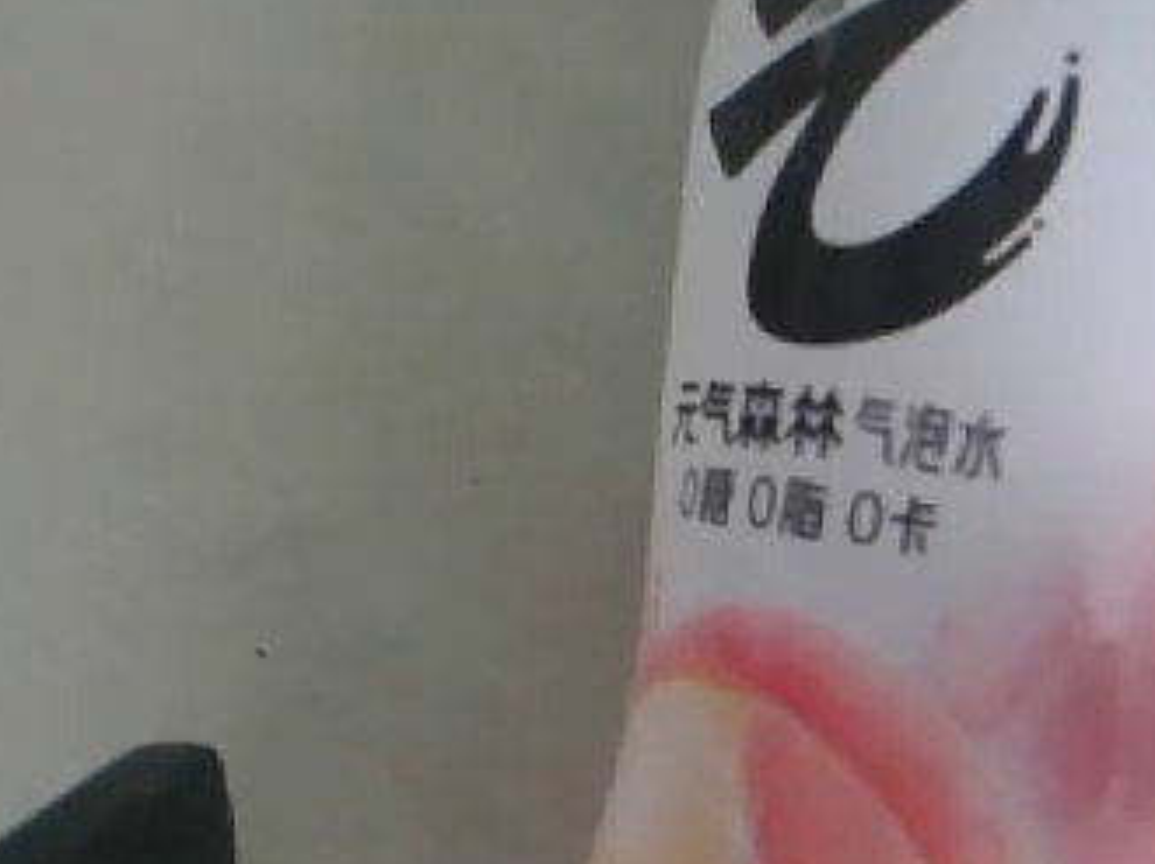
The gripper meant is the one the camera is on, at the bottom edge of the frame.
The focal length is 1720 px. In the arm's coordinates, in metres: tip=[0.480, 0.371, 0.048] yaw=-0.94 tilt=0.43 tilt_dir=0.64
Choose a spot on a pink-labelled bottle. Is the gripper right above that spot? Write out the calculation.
Pink-labelled bottle: pixel (1037, 190)
Going straight down, the gripper lands at: (799, 819)
Offset right in the image ~ 0.019 m
Offset up in the image ~ 0.049 m
Image right, in the arm's axes = (cos(yaw), sin(yaw)) = (cos(-0.94), sin(-0.94)) = (0.590, -0.808)
Image up, in the arm's axes = (-sin(yaw), cos(yaw)) = (0.808, 0.590)
Move = offset right * image right + offset up * image up = 0.019 * (0.590, -0.808) + 0.049 * (0.808, 0.590) = (0.051, 0.014) m
Goal = tip + move = (0.480, 0.371) + (0.051, 0.014) = (0.531, 0.385) m
Distance to move = sqrt(0.051**2 + 0.014**2) = 0.053 m
Lined up (within 0.02 m)? 0.053 >= 0.02, so no
